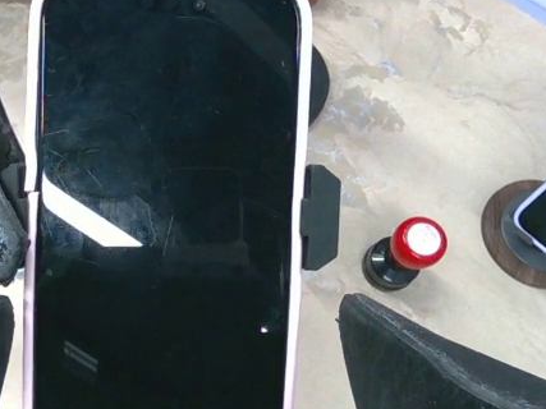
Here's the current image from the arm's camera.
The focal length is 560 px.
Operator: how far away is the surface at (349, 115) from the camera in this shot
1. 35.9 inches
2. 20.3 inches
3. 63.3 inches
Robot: 2. 20.3 inches
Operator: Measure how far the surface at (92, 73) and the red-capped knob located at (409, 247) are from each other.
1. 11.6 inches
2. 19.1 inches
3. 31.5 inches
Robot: 1. 11.6 inches
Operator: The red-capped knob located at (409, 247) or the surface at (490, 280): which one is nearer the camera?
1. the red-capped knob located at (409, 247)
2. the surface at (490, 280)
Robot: 1. the red-capped knob located at (409, 247)
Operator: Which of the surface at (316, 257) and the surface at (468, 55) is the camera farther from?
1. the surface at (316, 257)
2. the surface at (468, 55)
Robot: 2. the surface at (468, 55)
